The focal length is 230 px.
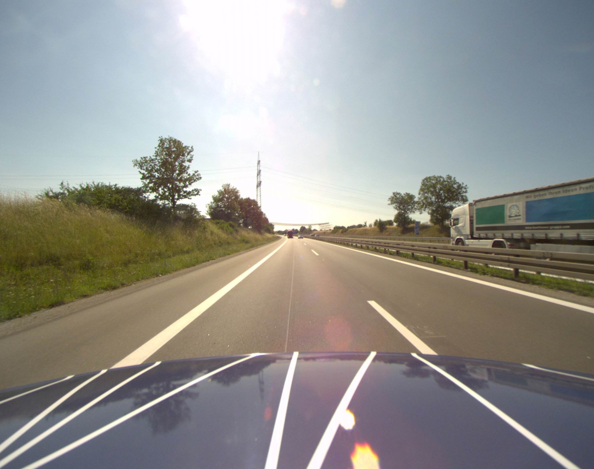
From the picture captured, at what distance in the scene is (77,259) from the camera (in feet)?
31.2

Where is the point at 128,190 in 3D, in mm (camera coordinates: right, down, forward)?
(-16204, -4202, 22038)

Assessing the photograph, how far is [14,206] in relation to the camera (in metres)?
10.6

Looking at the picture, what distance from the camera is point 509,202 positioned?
574 inches

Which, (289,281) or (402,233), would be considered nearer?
(289,281)

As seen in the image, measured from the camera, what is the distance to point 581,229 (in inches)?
430

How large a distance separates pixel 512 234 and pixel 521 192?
2.59 metres

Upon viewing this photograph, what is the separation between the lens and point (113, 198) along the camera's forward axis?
58.5ft

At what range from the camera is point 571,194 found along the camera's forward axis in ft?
37.1

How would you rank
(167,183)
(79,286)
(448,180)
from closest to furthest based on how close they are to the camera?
(79,286) < (167,183) < (448,180)

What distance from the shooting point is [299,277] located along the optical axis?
8745mm

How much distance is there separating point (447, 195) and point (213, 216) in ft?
140

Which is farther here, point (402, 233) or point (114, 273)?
point (402, 233)

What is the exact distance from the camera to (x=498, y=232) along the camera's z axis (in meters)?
15.4

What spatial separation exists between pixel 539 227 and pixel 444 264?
284 inches

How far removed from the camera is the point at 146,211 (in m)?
18.8

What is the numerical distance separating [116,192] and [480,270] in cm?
2570

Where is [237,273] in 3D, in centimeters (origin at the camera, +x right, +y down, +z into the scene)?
(-278, 180, 1061)

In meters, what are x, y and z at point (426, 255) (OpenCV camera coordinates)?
(6.16, 0.98, 10.89)

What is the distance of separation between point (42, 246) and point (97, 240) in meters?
2.50

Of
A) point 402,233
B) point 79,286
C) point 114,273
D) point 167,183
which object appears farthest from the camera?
point 402,233

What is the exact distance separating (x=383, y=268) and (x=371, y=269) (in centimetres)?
75
